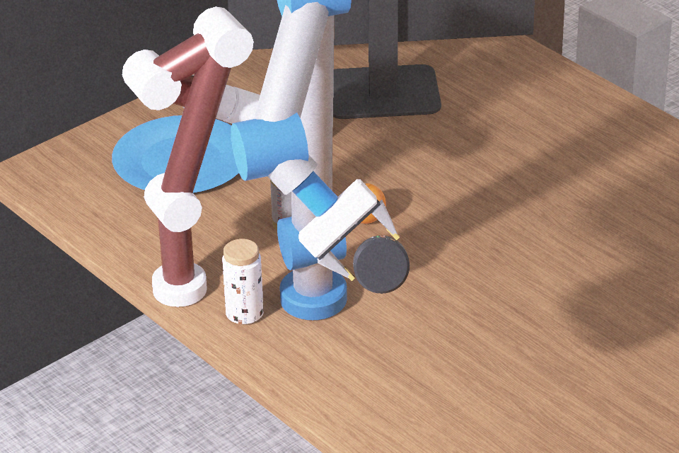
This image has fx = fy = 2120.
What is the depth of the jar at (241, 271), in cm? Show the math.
Actual size ≈ 14.9 cm
Edge pixels: (240, 239), (245, 323)
Size in the image = √((245 − 240)² + (323 − 239)²) = 84 px
Distance = focal length × actual size ÷ size in the image = 2120 × 14.9 ÷ 84 = 376.0 cm
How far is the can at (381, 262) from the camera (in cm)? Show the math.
Actual size ≈ 8.8 cm
Edge pixels: (381, 236), (381, 293)
Size in the image = 293 − 236 = 57 px
Distance = focal length × actual size ÷ size in the image = 2120 × 8.8 ÷ 57 = 327.3 cm
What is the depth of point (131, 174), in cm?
397.0
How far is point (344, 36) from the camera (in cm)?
410.7
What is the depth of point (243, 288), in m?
3.577
